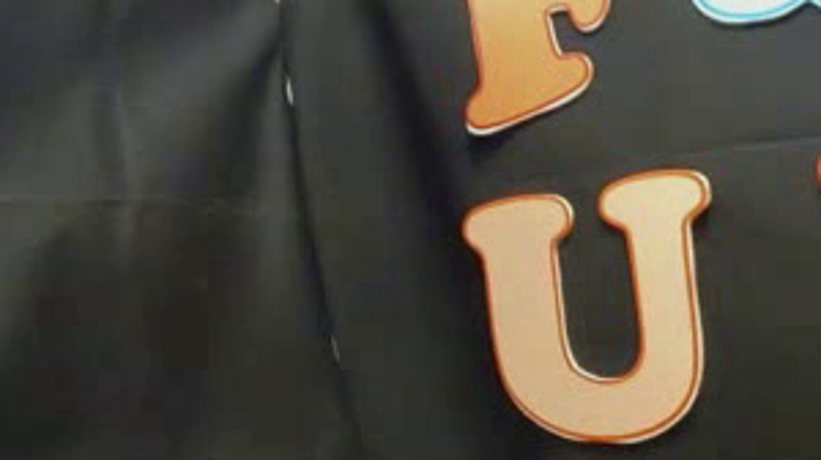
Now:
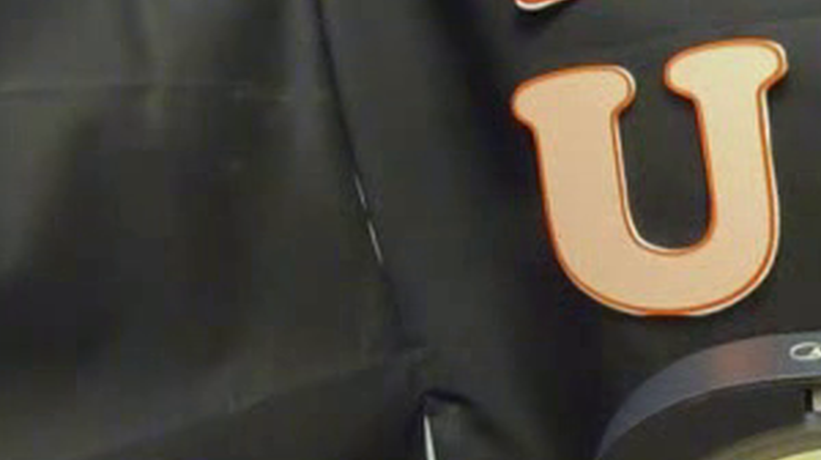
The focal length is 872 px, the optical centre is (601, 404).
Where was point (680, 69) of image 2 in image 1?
[612, 200]
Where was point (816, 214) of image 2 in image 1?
[738, 346]
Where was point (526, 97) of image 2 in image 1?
[475, 223]
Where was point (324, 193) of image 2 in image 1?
[290, 305]
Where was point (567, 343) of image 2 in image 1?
out of view
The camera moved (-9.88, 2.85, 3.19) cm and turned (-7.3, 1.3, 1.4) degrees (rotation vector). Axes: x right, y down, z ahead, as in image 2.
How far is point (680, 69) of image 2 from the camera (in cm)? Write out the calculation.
Match in image 1: (612, 200)
Lens distortion: too large to triangulate
Depth ≈ 88.6 cm
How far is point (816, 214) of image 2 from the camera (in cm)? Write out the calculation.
Match in image 1: (738, 346)
Lens distortion: too large to triangulate
Depth ≈ 84.3 cm
